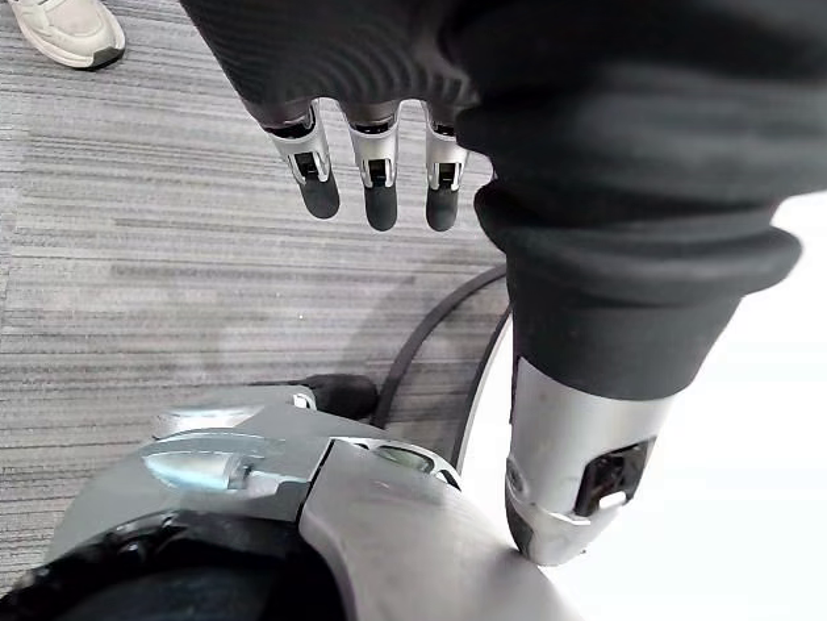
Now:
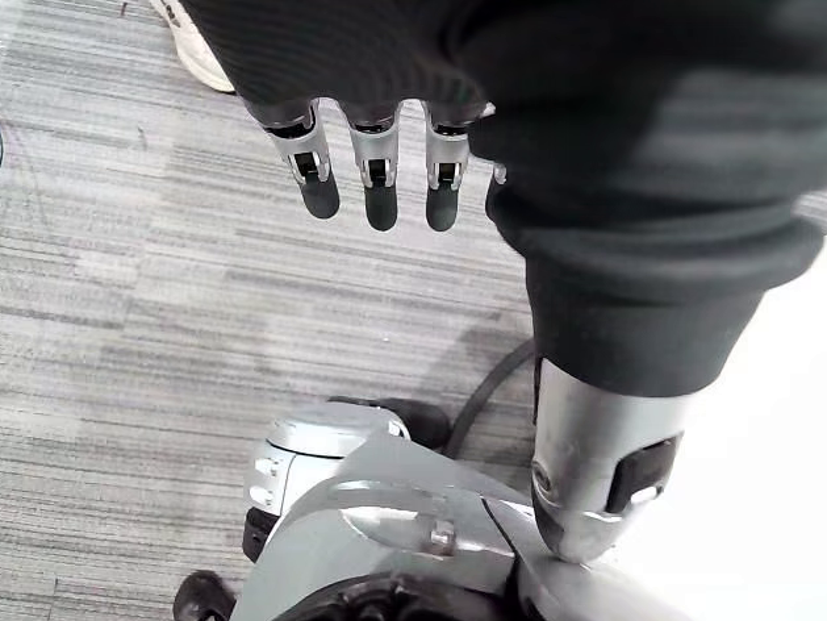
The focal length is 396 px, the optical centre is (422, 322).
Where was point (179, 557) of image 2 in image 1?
hidden
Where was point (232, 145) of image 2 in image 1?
[97, 127]
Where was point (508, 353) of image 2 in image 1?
[426, 313]
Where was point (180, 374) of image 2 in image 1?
[75, 384]
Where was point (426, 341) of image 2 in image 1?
[344, 313]
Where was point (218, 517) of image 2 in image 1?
hidden
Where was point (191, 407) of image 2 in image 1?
[93, 417]
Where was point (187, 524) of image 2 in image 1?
hidden
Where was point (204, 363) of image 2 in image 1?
[101, 369]
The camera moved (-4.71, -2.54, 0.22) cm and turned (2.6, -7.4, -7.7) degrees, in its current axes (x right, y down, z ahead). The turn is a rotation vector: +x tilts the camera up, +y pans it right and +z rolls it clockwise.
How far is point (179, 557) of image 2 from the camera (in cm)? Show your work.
In image 1: hidden, so can't triangulate
Depth ≈ 53.6 cm
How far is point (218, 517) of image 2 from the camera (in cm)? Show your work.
In image 1: hidden, so can't triangulate
Depth ≈ 54.8 cm
